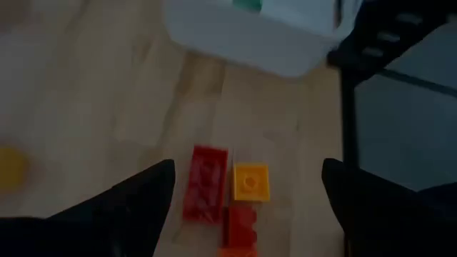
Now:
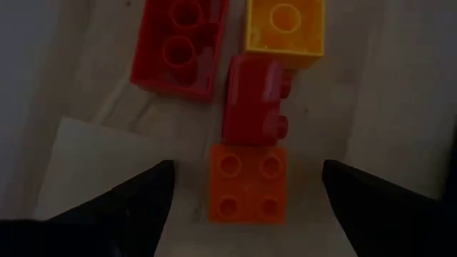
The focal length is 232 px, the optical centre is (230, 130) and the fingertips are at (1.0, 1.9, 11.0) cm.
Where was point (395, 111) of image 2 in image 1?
[310, 221]
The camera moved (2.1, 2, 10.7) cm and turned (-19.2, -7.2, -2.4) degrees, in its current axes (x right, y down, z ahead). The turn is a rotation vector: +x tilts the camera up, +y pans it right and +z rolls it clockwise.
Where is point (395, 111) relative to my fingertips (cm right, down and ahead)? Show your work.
In image 1: (310, 221)
Lens distortion: small
Corrected for the turn = (310, 221) rotated by (19.2, 7.2, 2.4) degrees = (335, 145)
Disparity in x = 335 - 395 = -60 px
Pixels from centre = 335 - 230 = 105 px
Depth = (focal length · move right - pixels from centre · move ahead) / disparity = (232 · 2.1 - 105 · 10.7) / (-60) = (487.2 - 1123.5) / (-60) = -636.3 / (-60) = 10.6 cm
Right of the camera = (x - centre x) · depth / focal length = (395 - 230) · 10.6 / 232 = 7.5 cm
Down from the camera = (y - centre y) · depth / focal length = (111 - 130) · 10.6 / 232 = -0.9 cm
Offset = (right, down, depth) - fingertips = (7.5, -0.9, 10.6) - (1.0, 1.9, 11.0) = (6.5, -2.8, -0.4) cm
Would closing now pinch that exact spot? no
